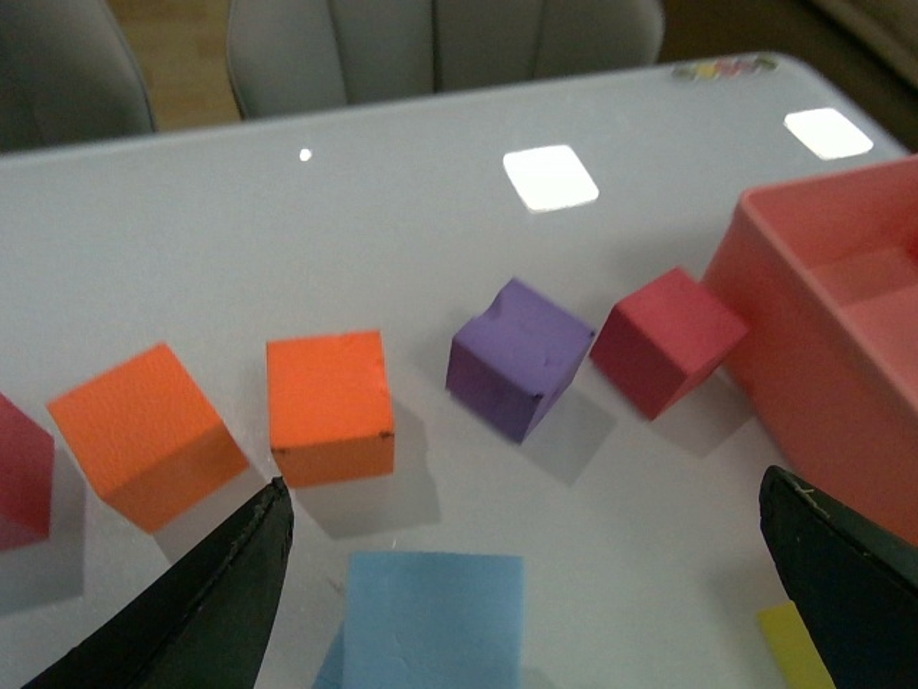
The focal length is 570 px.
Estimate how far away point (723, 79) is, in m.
0.610
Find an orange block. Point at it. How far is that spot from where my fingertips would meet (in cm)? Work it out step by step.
Where the fingertips would meet: at (508, 473), depth: about 10.2 cm
Orange block: at (332, 408), depth: about 27.9 cm
Ahead = object depth - fingertip depth = 27.9 - 10.2 = 17.7 cm
Right of the fingertips: about -7.1 cm
Down from the fingertips: about 0.6 cm
Straight-line distance = sqrt(ahead^2 + right^2 + down^2) = sqrt(17.7^2 + (-7.1)^2 + 0.6^2) = 19.1 cm
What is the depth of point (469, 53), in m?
0.689
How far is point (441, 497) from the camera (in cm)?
32.6
